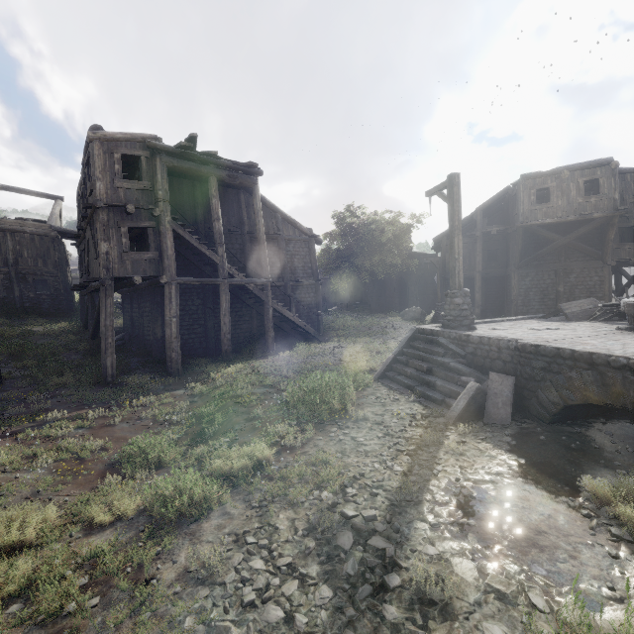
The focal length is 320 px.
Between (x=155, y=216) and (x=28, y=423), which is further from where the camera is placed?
(x=155, y=216)

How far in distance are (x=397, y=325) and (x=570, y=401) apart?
56.4ft

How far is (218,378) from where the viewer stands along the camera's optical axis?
12258 mm

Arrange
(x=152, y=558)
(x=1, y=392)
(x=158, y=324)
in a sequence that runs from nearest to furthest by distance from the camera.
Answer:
(x=152, y=558) < (x=1, y=392) < (x=158, y=324)

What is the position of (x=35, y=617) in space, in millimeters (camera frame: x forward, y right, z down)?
(3008, -2674, 2853)

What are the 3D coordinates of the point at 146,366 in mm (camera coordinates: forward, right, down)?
(14250, -7682, 2204)

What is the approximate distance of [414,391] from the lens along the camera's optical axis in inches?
336

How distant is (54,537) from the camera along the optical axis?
4113 millimetres

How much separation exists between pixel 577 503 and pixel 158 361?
15.2 meters

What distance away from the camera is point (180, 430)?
8.57 metres

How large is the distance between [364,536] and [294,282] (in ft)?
55.7

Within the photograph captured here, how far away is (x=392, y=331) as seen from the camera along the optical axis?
66.6ft

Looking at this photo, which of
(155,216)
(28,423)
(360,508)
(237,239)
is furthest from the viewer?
(237,239)

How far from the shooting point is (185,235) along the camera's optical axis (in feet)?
45.2

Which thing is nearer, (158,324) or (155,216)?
(155,216)

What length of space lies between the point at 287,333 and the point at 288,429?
42.9ft

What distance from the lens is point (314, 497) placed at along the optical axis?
4.51 metres

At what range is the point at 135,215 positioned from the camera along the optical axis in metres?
12.7

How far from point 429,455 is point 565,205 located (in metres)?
20.7

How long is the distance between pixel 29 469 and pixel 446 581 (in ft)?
26.1

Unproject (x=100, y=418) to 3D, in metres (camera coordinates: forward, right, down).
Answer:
(9.09, -6.20, 2.91)

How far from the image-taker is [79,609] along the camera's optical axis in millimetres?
2959

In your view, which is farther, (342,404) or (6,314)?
(6,314)
